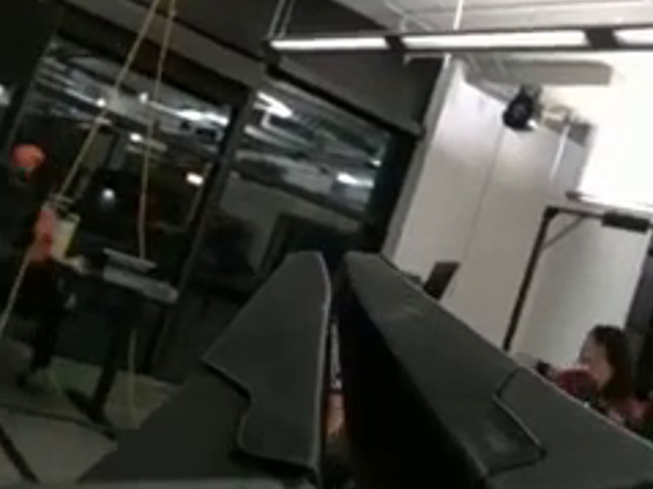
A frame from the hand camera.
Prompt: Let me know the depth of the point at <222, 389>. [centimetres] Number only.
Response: 7

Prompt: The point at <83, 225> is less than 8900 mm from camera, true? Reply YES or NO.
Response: YES.

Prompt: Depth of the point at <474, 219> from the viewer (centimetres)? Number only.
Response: 471

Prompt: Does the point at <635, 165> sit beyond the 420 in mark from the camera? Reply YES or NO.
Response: NO.

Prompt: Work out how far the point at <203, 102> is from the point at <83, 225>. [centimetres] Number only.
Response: 87

